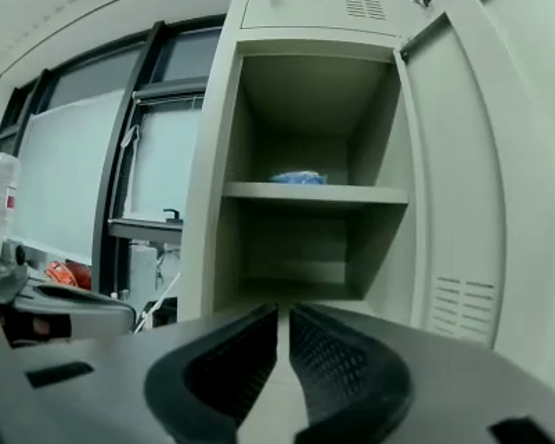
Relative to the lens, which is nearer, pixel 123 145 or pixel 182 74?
pixel 123 145

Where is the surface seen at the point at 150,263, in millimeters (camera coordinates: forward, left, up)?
(1123, 746, -256)

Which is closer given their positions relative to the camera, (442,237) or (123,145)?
(442,237)

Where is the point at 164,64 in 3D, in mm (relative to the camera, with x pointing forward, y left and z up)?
(1140, 823, 1107)

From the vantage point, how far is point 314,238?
0.625 meters

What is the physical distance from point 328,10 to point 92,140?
1.628 metres

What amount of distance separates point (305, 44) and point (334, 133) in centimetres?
37.2

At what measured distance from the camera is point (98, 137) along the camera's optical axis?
3.572ft

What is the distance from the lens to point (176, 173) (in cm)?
105.0

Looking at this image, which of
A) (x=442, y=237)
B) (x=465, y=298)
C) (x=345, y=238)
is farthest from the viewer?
(x=345, y=238)

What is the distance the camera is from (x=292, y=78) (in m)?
0.346

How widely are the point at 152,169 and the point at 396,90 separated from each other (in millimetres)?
1207

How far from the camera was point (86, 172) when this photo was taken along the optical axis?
1085 millimetres

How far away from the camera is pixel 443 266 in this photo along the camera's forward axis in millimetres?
191

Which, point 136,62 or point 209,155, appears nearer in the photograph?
point 209,155

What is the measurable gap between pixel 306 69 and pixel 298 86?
0.059m

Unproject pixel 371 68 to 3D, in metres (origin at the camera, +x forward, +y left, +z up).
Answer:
(0.293, -0.168, 0.270)

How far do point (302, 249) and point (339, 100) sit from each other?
422mm

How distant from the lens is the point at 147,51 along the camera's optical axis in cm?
100.4

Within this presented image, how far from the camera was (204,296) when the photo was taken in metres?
0.230

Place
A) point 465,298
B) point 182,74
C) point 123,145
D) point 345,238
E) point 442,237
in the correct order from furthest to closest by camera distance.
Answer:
point 182,74, point 123,145, point 345,238, point 442,237, point 465,298

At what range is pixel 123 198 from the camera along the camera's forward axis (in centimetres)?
105.7

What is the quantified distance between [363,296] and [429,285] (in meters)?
0.251
